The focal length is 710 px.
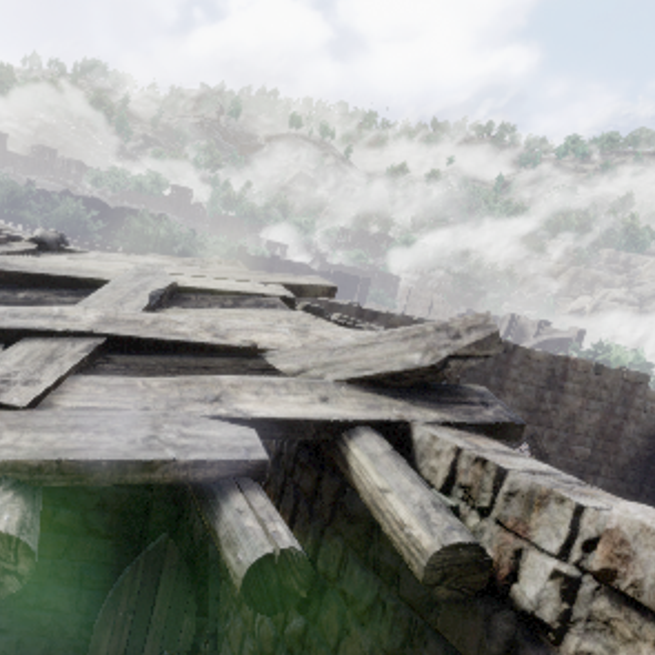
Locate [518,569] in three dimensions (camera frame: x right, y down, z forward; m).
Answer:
(1.02, 1.37, 4.33)

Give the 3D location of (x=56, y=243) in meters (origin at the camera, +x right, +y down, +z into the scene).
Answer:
(-3.83, -1.19, 9.49)

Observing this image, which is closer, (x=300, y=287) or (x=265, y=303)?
(x=265, y=303)

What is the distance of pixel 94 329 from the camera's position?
593 centimetres

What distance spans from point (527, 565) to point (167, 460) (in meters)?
2.10

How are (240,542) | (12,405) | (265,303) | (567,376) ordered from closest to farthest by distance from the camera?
(240,542) < (12,405) < (265,303) < (567,376)

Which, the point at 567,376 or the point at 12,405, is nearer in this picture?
the point at 12,405

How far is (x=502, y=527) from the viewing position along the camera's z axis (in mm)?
4495

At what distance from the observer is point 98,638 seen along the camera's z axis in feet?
28.3

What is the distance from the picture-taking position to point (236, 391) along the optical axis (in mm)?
5381

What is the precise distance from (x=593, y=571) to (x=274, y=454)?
4.16 meters

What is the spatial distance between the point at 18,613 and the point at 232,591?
4370mm

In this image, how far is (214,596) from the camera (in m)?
8.08

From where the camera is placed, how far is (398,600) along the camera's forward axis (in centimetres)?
518

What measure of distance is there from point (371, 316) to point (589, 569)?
60.8 feet

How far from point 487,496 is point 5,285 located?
5.57 metres

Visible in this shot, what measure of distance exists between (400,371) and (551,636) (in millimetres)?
2306

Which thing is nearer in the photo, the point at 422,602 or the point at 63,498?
the point at 422,602

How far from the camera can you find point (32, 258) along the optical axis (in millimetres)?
8484

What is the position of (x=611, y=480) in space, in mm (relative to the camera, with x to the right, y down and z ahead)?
(9381, 5306, 27145)

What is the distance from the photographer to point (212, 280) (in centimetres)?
875

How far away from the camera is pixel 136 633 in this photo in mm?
8919

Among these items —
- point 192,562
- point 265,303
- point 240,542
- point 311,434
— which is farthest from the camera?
point 192,562
